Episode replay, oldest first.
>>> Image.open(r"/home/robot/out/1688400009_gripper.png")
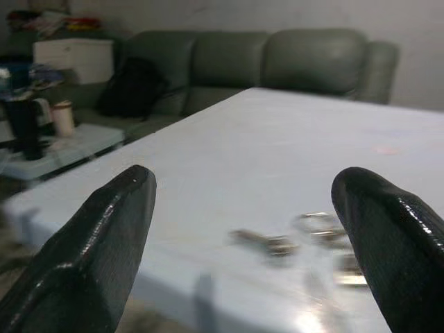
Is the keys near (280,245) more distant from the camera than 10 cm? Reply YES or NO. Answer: YES
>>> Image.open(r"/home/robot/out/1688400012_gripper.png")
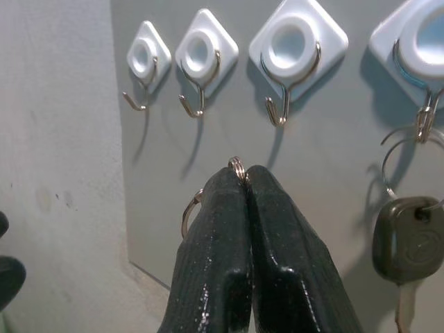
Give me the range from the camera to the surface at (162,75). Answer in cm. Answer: About 20 cm from the camera.
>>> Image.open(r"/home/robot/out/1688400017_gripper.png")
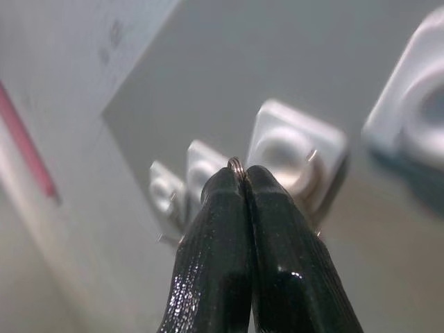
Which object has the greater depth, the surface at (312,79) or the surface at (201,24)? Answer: The surface at (201,24), by depth.
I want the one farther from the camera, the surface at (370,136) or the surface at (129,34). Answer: Farther: the surface at (129,34)
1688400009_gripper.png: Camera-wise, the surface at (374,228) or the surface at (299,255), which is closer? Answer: It looks like the surface at (374,228) is nearer.
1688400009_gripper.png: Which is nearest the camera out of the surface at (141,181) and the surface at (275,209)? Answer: It's the surface at (141,181).
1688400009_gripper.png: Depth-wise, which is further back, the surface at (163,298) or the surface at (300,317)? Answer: The farther one is the surface at (163,298).
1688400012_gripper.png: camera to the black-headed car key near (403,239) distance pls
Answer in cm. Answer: Its depth is about 10 cm.
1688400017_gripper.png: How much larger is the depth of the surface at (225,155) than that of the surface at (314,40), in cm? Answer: Something like 6 cm.
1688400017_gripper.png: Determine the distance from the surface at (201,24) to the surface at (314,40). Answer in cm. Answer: That's roughly 6 cm.
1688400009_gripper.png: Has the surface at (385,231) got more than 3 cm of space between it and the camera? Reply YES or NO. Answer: YES
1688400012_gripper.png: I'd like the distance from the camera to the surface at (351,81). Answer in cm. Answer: Close to 13 cm.
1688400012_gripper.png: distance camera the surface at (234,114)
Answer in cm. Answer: Maybe 17 cm.
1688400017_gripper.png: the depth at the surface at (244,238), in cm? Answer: Approximately 6 cm.
